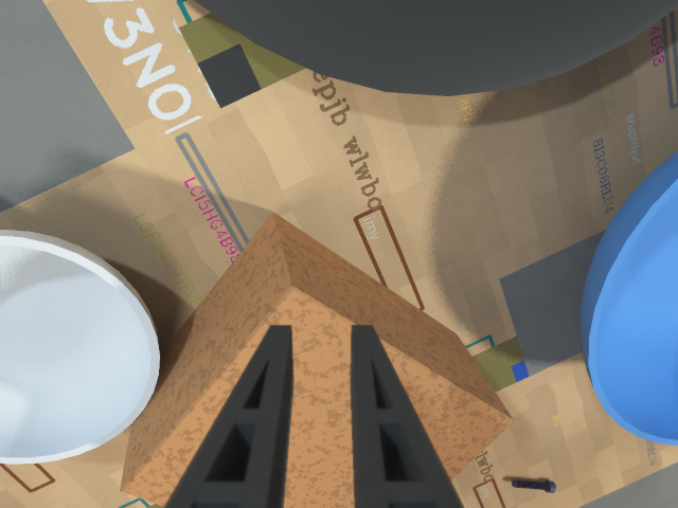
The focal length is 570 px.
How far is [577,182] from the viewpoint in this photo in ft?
0.76

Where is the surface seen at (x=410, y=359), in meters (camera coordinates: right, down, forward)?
(0.023, 0.034, 0.183)

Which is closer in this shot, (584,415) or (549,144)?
(549,144)

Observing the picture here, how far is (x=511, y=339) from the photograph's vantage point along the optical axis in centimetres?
26.3

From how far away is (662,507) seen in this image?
349 mm

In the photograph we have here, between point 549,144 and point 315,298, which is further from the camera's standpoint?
point 549,144

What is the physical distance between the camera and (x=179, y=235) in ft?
0.68

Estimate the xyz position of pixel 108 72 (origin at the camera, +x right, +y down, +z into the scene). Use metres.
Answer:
(-0.073, -0.057, 0.179)

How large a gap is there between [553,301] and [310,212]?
4.80 inches

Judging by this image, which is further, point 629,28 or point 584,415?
point 584,415

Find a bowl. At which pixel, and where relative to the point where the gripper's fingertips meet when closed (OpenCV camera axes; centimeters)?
(68,349), offset (-9.9, 1.7, 10.6)

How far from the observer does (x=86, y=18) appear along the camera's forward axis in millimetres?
171

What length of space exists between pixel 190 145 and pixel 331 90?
0.05 m

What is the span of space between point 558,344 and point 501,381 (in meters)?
0.03

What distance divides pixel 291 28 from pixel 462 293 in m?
0.13

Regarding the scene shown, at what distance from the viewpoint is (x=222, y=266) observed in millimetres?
217

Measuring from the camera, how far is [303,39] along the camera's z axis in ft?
0.57

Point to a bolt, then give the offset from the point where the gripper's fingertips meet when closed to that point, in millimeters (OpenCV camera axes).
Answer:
[535,485], offset (110, 106, 198)

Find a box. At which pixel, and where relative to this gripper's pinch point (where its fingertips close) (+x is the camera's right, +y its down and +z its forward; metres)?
(321,322), offset (-0.002, 0.001, 0.059)

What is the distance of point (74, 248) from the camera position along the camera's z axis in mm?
178
